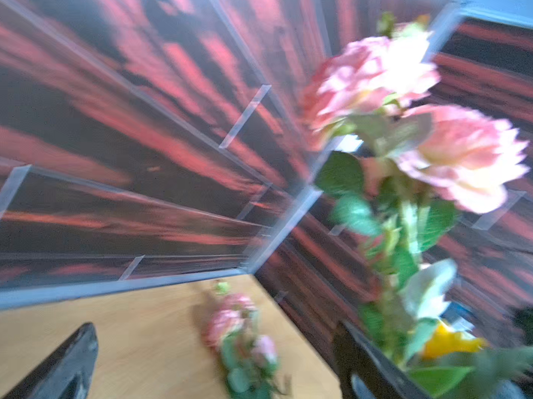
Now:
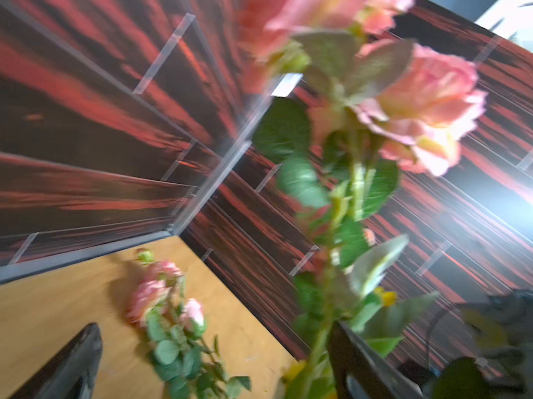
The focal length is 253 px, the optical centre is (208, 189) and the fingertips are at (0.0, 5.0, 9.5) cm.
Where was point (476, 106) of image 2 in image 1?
[508, 155]
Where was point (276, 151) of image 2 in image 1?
[335, 192]
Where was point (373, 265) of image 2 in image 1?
[425, 287]
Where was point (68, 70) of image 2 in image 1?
[177, 135]
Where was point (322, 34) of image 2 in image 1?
[358, 115]
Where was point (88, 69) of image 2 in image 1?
[190, 134]
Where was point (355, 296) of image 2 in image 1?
[411, 316]
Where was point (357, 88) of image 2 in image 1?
[394, 145]
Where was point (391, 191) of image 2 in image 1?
[447, 227]
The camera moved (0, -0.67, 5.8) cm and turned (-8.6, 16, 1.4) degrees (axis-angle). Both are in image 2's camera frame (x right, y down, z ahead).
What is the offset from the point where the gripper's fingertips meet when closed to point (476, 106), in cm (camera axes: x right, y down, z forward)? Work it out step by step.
Match in image 1: (508, 155)
Lens distortion: small
Corrected for the turn = (508, 155) rotated by (8.6, -16, -1.4) degrees = (382, 122)
Disparity in x = 382 - 476 = -94 px
Pixels from centre = 382 - 208 = 174 px
Depth = (focal length * move right - pixels from centre * move ahead) / disparity = (253 * 0 - 174 * 5.8) / (-94) = (0 - 1009.2) / (-94) = -1009.2 / (-94) = 10.7 cm
Right of the camera ≈ 11.3 cm
Down from the camera ≈ -3.3 cm
From the fingertips = (right, down, depth) - fingertips = (11.3, -3.3, 10.7) - (0.0, 5.0, 9.5) = (11.3, -8.3, 1.2) cm
Between the fingers? no
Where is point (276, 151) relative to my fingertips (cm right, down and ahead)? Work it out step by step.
Match in image 1: (335, 192)
Lens distortion: small
Corrected for the turn = (335, 192) rotated by (8.6, -16, -1.4) degrees = (256, 153)
Disparity in x = 256 - 276 = -20 px
Pixels from centre = 256 - 208 = 48 px
Depth = (focal length * move right - pixels from centre * move ahead) / disparity = (253 * 0 - 48 * 5.8) / (-20) = (0 - 278.4) / (-20) = -278.4 / (-20) = 13.9 cm
Right of the camera ≈ 3.7 cm
Down from the camera ≈ -1.9 cm
From the fingertips = (right, down, depth) - fingertips = (3.7, -1.9, 13.9) - (0.0, 5.0, 9.5) = (3.7, -6.9, 4.4) cm
Between the fingers? no
